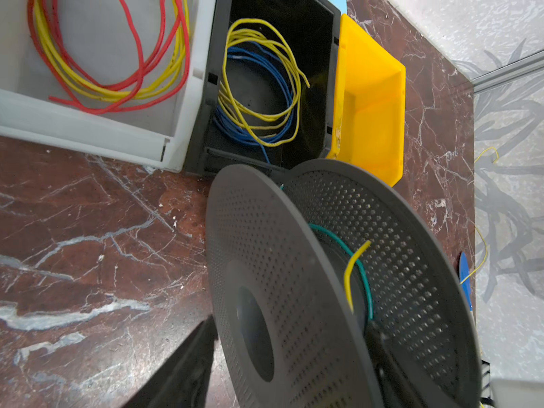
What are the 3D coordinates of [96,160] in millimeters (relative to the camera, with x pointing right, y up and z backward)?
(-143, 33, -199)

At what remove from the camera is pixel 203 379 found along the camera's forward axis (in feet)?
0.288

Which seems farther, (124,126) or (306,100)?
(306,100)

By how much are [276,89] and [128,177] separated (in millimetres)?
183

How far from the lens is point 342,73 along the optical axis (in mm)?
227

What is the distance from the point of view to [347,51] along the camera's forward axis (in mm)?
267

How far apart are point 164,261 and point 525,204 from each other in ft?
2.654

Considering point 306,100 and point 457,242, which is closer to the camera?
point 306,100

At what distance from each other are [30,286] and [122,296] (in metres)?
0.057

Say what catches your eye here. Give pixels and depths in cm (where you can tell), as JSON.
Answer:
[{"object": "spool", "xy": [247, 247]}, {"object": "white bin", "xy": [190, 105], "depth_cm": 16.5}, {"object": "black bin", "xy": [317, 53], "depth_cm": 24.1}]

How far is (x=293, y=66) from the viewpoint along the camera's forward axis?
25.7 centimetres

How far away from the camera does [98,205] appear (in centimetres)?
19.9

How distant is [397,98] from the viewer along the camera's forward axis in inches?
11.28

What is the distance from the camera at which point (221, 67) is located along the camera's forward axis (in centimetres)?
17.0

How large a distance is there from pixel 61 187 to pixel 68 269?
0.195 ft

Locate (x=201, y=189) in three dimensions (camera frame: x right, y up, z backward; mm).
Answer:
(-70, 13, -238)

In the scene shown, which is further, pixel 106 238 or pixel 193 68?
pixel 106 238

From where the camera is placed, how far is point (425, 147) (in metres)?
0.453
